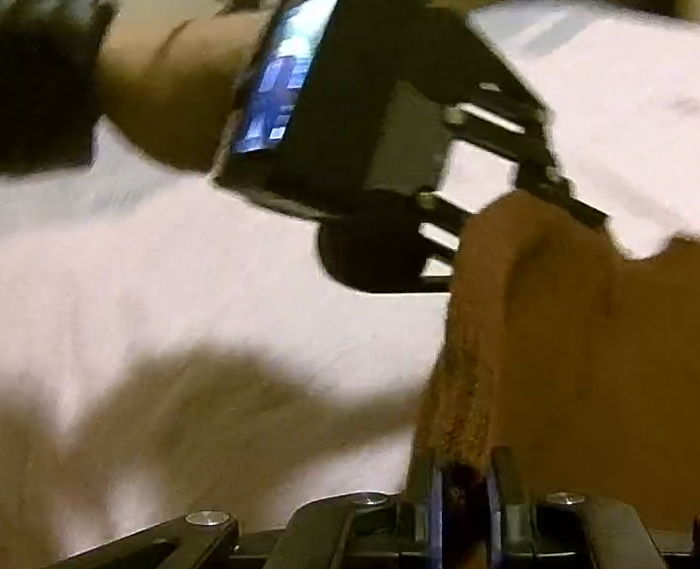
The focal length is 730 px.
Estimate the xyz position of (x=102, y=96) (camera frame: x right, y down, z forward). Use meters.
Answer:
(-0.110, -0.080, 0.299)

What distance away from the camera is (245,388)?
1.161 feet

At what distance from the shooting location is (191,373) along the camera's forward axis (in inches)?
14.47

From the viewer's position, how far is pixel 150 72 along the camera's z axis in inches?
11.31

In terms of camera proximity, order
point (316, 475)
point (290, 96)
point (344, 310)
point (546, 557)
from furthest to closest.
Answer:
point (344, 310) > point (316, 475) > point (290, 96) > point (546, 557)

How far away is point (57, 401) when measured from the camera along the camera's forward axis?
35.7 centimetres

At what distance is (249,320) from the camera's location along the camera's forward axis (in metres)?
0.410

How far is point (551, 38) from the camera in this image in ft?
3.820

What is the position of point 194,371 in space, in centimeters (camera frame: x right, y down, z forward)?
(-8.0, 4.4, 36.7)

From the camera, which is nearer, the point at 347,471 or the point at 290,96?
the point at 290,96

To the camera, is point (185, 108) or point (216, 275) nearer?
point (185, 108)

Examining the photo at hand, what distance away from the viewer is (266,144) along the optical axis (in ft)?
0.746

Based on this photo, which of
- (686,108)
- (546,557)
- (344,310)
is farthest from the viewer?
(686,108)

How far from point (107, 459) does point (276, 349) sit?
0.352 ft

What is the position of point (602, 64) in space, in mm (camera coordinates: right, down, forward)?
(371, -336, 1018)

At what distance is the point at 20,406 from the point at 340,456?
0.592 ft

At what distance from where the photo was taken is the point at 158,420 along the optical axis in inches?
13.33

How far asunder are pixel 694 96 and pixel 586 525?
0.908 m

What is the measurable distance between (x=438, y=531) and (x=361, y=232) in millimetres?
198

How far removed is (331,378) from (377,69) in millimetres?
167

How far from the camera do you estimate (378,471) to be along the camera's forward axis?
0.298m

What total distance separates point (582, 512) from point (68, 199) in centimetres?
62.6

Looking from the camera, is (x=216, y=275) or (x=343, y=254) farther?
(x=216, y=275)
